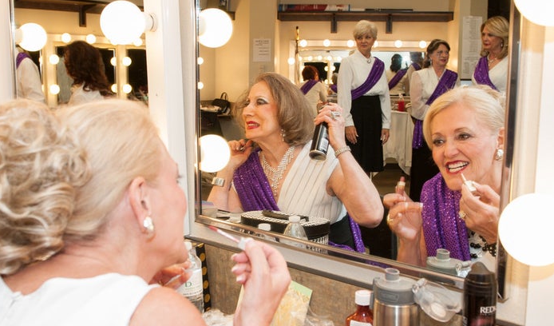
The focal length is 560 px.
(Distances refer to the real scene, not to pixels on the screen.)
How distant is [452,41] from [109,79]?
122 centimetres

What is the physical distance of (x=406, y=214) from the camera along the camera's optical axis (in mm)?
1115

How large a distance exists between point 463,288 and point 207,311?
72 centimetres

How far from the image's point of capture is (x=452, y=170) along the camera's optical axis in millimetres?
1029

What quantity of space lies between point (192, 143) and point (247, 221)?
0.27m

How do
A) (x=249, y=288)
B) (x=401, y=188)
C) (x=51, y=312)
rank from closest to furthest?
1. (x=51, y=312)
2. (x=249, y=288)
3. (x=401, y=188)

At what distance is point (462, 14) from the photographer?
105cm

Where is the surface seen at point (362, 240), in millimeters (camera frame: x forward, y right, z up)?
(1173, 181, -164)

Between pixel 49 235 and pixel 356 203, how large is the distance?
0.67 metres

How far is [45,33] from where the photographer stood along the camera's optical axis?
201cm

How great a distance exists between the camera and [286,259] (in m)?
1.30

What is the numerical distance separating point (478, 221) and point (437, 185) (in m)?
0.10

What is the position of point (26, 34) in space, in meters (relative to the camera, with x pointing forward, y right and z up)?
(2.05, -0.92, 0.47)

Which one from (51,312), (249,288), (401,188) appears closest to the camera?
(51,312)

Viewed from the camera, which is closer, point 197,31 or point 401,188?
point 401,188

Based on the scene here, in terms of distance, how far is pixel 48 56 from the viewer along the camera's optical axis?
2.07 m

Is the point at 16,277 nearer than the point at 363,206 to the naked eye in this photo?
Yes

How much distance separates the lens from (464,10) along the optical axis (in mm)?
1043

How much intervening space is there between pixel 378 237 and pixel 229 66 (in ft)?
1.89

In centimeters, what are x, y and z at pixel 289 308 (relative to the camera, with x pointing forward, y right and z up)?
(121, 3, -31)

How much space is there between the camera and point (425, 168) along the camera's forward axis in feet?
3.51

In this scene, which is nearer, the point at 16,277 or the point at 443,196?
the point at 16,277

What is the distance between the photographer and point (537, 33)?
0.88 m
